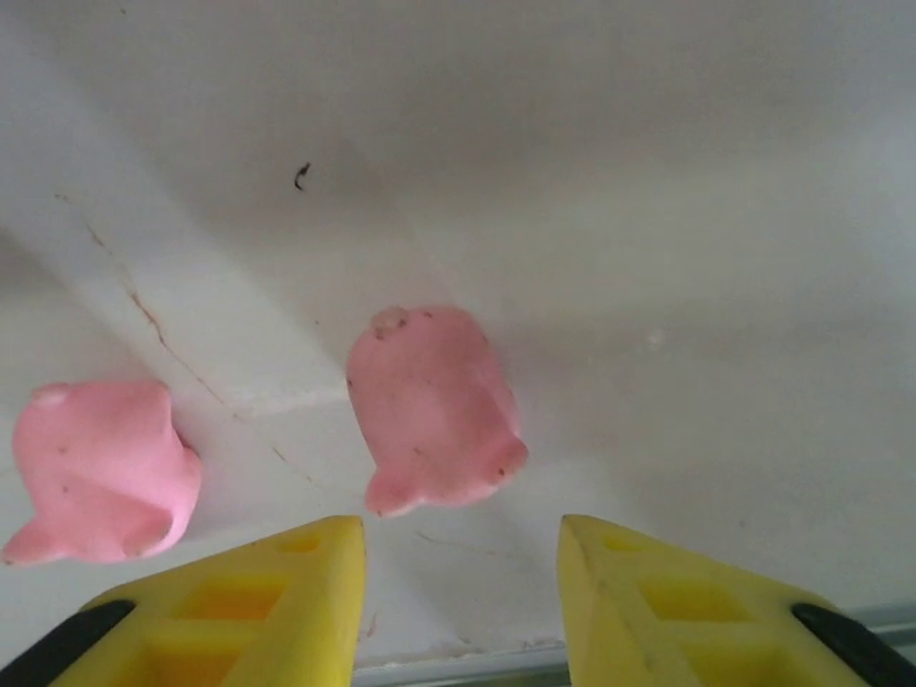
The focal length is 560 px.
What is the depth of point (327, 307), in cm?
12.2
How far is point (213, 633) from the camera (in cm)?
5.9
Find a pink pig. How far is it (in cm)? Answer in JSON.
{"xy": [109, 473], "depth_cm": 11.3}
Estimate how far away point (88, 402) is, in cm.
11.8
